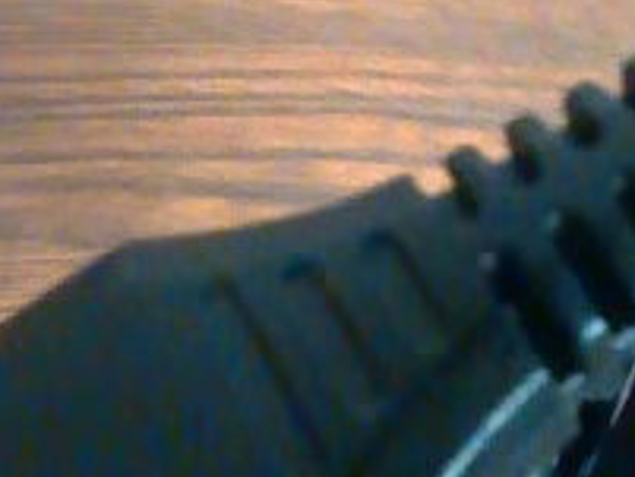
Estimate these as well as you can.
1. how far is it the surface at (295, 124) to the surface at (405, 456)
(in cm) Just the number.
19.9
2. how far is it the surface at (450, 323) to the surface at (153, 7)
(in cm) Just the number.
19.5
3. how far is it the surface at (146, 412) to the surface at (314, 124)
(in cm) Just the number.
19.7
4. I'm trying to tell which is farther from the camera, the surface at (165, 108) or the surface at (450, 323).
surface at (165, 108)
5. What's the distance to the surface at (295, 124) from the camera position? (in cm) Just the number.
25.3
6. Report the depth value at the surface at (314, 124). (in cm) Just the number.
25.5
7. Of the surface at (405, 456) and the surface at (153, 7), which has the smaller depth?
surface at (405, 456)
